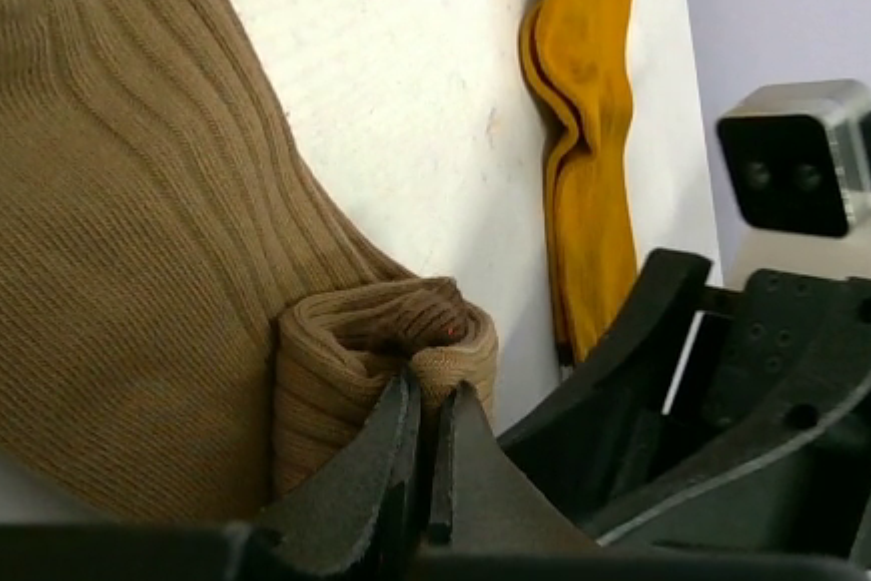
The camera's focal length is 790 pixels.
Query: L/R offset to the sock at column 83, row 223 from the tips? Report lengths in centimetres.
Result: 5.3 centimeters to the left
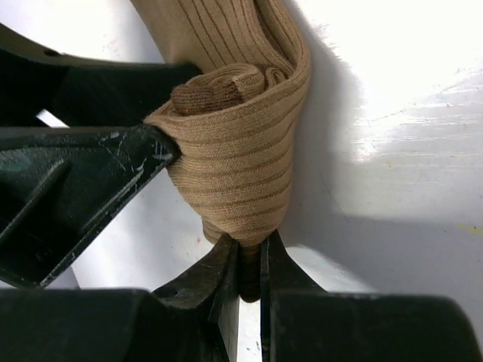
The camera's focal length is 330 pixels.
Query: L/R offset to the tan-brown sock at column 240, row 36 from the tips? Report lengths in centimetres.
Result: 0.4 centimeters to the left
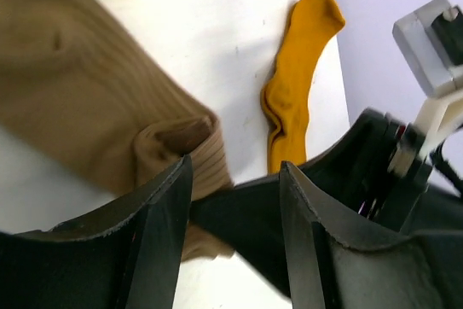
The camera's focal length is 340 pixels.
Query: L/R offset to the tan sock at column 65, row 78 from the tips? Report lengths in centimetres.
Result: 7.9 centimeters to the left
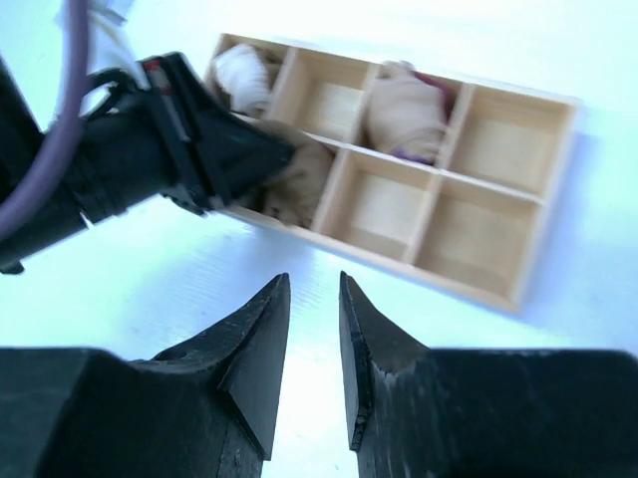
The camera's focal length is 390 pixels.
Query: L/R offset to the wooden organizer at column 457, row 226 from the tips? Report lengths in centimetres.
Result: 11.5 centimeters to the right
